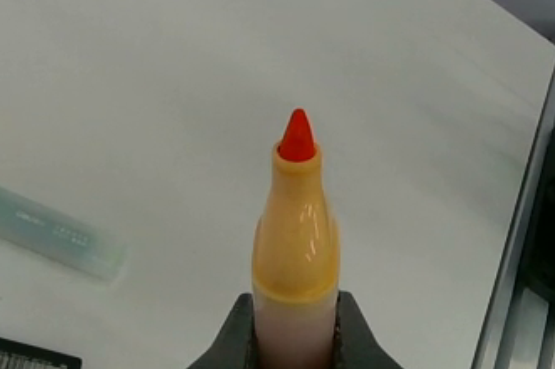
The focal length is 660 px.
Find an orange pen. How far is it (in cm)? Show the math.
Pixel: (295, 247)
Endpoints: (255, 310), (334, 310)
Size in pixels = 334 - 255 = 79 px
Physical size ~ 1.3 cm
Distance = focal length * physical size / size in pixels = 660 * 1.3 / 79 = 10.9 cm
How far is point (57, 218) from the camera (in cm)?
33.1
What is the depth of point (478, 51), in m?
0.61
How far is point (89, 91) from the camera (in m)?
0.40
